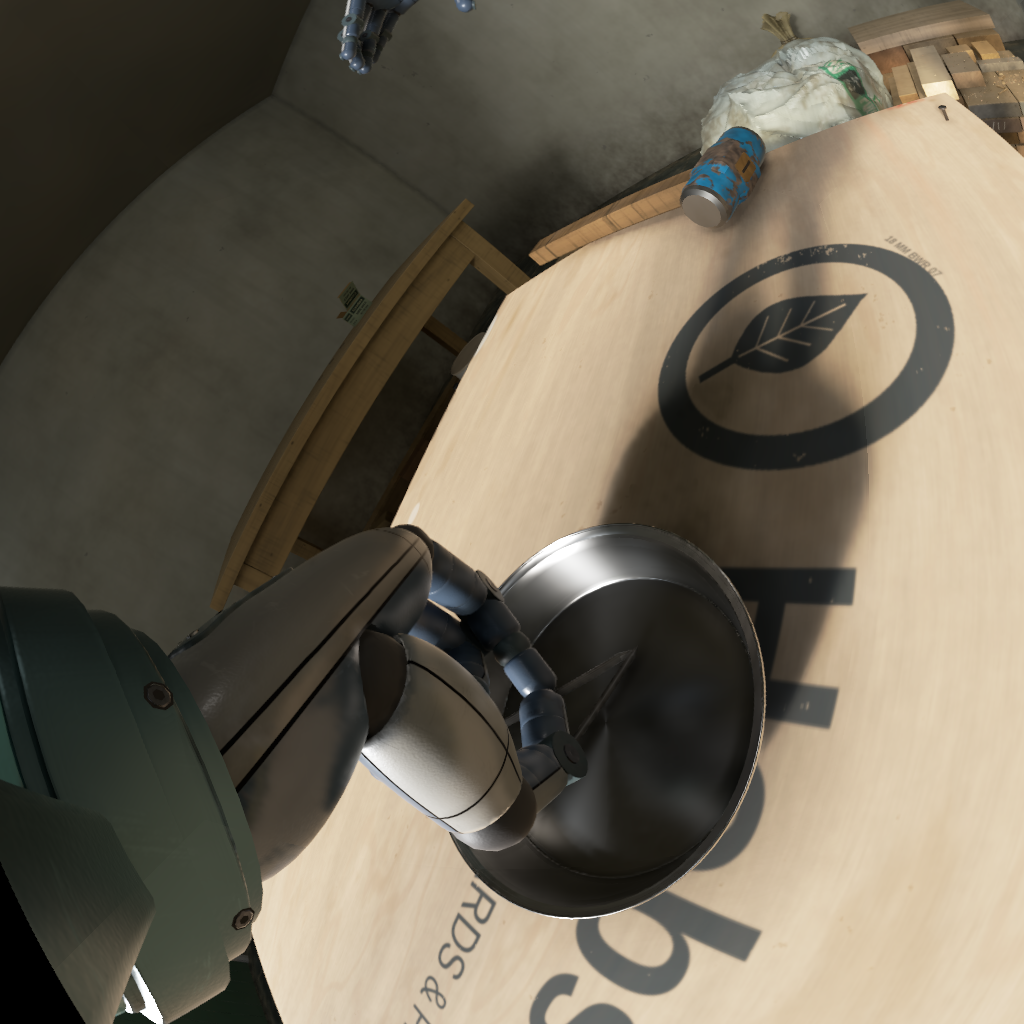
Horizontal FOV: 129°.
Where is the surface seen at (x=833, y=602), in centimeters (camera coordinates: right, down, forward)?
(11.3, 3.2, 13.0)

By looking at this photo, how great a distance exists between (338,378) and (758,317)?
147.4cm

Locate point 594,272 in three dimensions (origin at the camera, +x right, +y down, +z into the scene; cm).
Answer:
(8.5, -24.7, 41.9)

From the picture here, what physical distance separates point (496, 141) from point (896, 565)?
3665mm

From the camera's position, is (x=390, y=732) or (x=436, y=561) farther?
(x=436, y=561)

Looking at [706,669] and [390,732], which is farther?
[706,669]

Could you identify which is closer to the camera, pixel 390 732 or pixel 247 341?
pixel 390 732

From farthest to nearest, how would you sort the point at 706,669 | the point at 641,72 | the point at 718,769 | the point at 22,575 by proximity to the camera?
the point at 641,72, the point at 22,575, the point at 706,669, the point at 718,769

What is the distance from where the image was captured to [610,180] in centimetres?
260.6

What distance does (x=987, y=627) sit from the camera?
81 mm

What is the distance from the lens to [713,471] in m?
0.201

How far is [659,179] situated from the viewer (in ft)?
7.513

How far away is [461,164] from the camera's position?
2.822 meters

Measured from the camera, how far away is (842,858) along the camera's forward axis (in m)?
0.083

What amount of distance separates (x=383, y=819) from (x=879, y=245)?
0.472 metres

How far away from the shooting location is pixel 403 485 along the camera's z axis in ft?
8.317

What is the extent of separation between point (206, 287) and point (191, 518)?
1.484 meters

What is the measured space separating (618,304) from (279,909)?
66.1 centimetres

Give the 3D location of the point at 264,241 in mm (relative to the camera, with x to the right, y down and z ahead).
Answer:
(-1710, -1869, 2431)

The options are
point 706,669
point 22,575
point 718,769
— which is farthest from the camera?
point 22,575

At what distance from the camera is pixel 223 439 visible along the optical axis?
2321 millimetres

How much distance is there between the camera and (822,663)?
0.405 feet

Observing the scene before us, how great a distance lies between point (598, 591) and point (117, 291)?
3.298 meters
